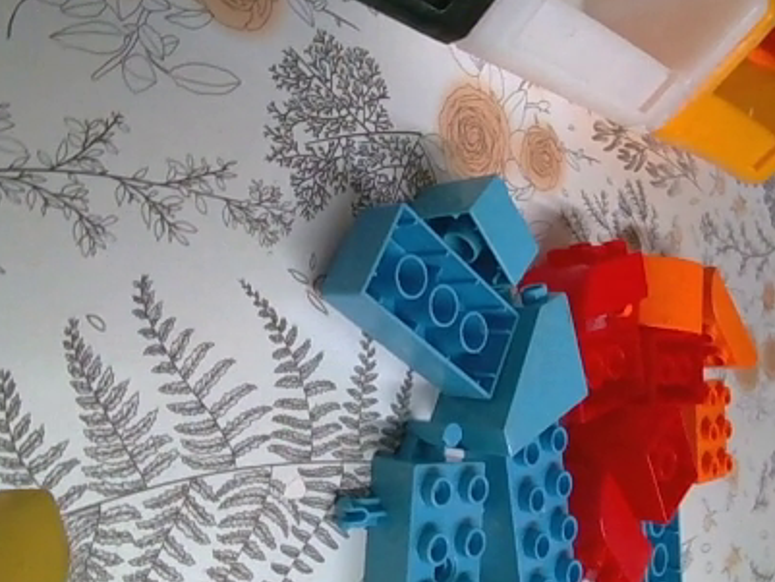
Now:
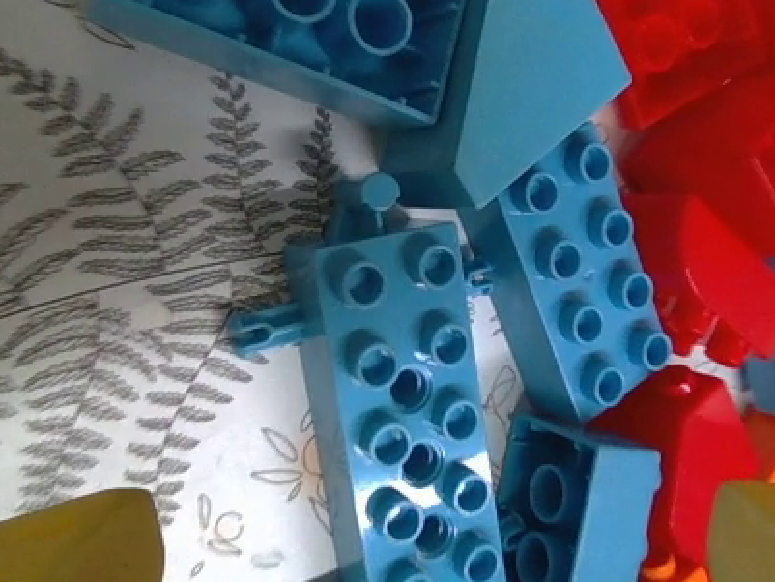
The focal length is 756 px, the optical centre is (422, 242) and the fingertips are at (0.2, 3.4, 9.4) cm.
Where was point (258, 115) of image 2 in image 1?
[378, 368]
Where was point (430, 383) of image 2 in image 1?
[454, 569]
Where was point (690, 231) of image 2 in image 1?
[606, 494]
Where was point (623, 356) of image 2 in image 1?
[552, 574]
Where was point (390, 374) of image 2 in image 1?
[443, 556]
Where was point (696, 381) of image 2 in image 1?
out of view
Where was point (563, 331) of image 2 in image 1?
[525, 549]
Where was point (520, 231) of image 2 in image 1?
[514, 475]
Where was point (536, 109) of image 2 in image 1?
[547, 403]
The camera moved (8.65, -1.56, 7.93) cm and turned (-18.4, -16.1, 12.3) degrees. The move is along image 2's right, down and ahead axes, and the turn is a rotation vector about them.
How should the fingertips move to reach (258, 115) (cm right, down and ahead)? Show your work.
Same point in image 1: (378, 368)
Lens distortion: small
Without the rotation = (378, 368) rotated by (18.4, 16.1, -12.3) degrees = (596, 107)
Shift in x = 596 - 258 = 338 px
Pixels from centre = 596 - 422 = 174 px
Depth = (focal length * move right - pixels from centre * move ahead) / shift = (756 * 8.65 - 174 * 7.93) / 338 = (6539.4 - 1379.82) / 338 = 5159.58 / 338 = 15.3 cm
Right of the camera = (x - centre x) * depth / focal length = (258 - 422) * 15.3 / 756 = -3.3 cm
Down from the camera = (y - centre y) * depth / focal length = (115 - 242) * 15.3 / 756 = -2.6 cm
From the fingertips = (right, down, depth) - fingertips = (-3.3, -2.6, 15.3) - (0.2, 3.4, 9.4) = (-3.5, -6.0, 5.9) cm
Between the fingers? no
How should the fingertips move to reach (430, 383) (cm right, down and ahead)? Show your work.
Same point in image 1: (454, 569)
Lens distortion: small
Without the rotation = (454, 569) rotated by (18.4, 16.1, -12.3) degrees = (708, 283)
Shift in x = 708 - 430 = 278 px
Pixels from centre = 708 - 422 = 286 px
Depth = (focal length * move right - pixels from centre * move ahead) / shift = (756 * 8.65 - 286 * 7.93) / 278 = (6539.4 - 2267.98) / 278 = 4271.42 / 278 = 15.4 cm
Right of the camera = (x - centre x) * depth / focal length = (430 - 422) * 15.4 / 756 = 0.2 cm
Down from the camera = (y - centre y) * depth / focal length = (383 - 242) * 15.4 / 756 = 2.9 cm
From the fingertips = (right, down, depth) - fingertips = (0.2, 2.9, 15.4) - (0.2, 3.4, 9.4) = (0.0, -0.5, 6.0) cm
Between the fingers? no
